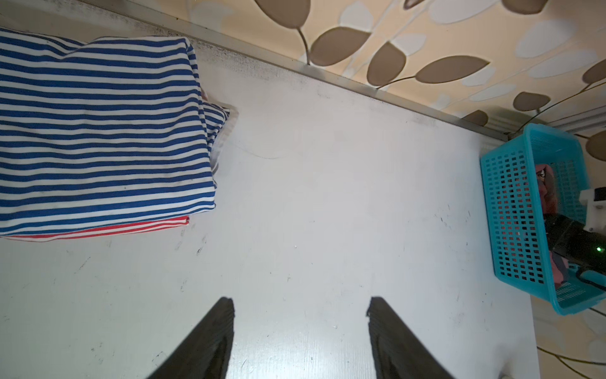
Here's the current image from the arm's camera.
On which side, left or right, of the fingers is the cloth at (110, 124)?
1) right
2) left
2)
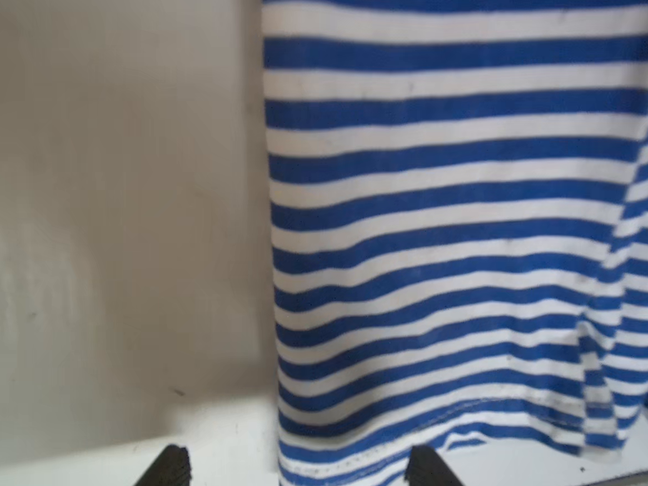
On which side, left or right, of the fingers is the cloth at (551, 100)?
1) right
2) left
1)
